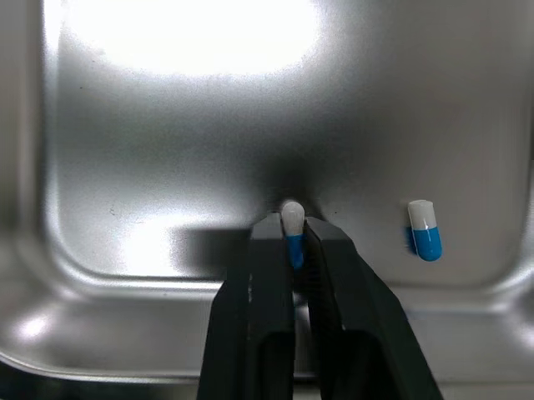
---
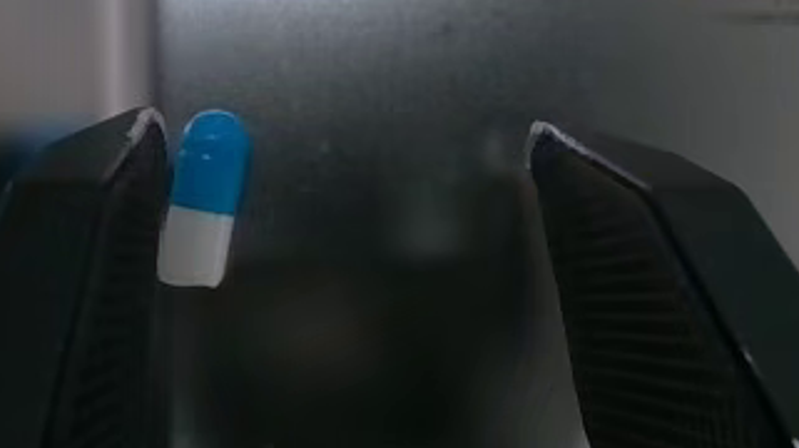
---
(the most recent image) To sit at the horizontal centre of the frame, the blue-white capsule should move right.
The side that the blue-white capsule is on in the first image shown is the right.
